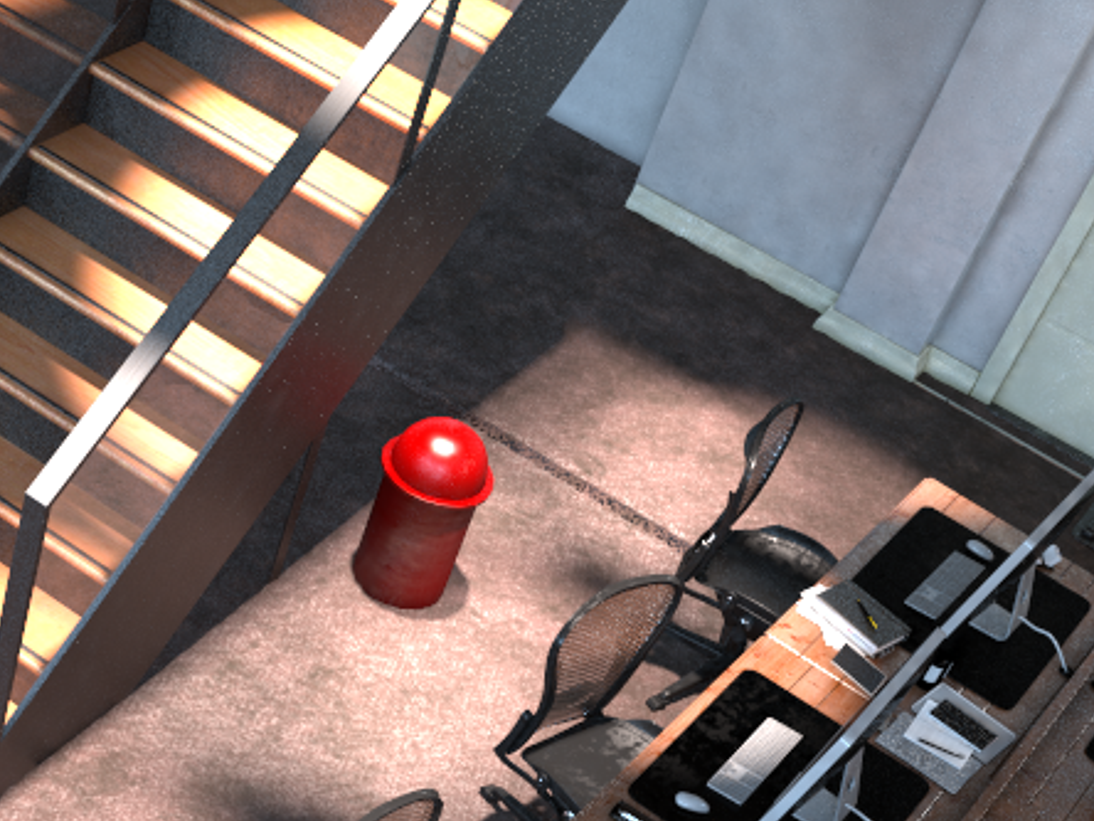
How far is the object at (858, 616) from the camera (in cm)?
731.6
